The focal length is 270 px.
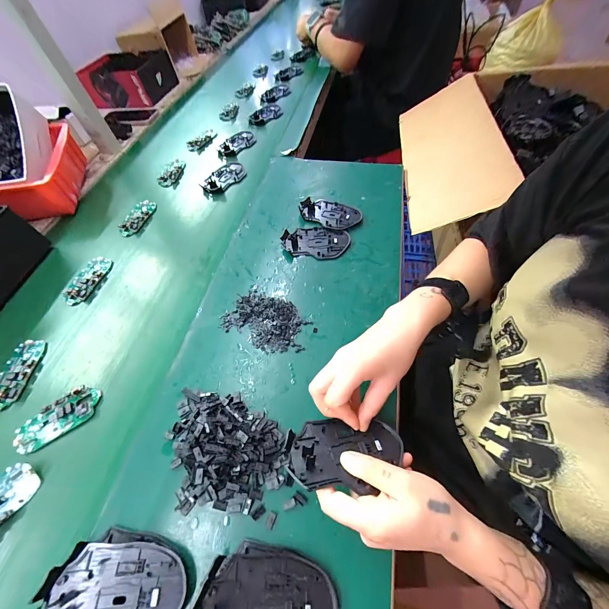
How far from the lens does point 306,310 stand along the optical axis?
1.327ft

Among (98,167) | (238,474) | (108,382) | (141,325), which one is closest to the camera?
(238,474)

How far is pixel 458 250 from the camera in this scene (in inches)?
15.24

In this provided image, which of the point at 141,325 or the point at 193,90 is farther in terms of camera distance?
the point at 193,90

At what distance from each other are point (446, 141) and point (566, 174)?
683mm

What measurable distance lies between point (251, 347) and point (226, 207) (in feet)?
1.162

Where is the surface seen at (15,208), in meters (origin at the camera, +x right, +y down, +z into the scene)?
(-0.551, -0.183, 0.514)

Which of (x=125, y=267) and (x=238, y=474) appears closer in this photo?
(x=238, y=474)

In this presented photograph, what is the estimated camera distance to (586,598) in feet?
0.721

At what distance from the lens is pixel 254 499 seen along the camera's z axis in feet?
0.918

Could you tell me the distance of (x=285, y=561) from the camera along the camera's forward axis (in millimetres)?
245

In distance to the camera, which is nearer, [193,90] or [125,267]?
[125,267]

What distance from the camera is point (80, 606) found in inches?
9.07

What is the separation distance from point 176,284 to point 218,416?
24.3cm

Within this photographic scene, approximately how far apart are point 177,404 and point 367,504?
242 mm

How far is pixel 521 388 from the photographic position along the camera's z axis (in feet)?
0.817

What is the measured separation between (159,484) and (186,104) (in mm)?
1056

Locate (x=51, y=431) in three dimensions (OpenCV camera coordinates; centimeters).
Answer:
(-31.2, 15.7, 33.3)

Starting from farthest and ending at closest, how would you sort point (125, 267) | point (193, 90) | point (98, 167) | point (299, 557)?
point (193, 90) > point (98, 167) > point (125, 267) > point (299, 557)

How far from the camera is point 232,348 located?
0.377 metres

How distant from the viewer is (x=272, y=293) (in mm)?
423

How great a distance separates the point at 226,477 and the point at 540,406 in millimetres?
303

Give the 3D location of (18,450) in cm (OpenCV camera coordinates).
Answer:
(-34.3, 17.5, 32.3)
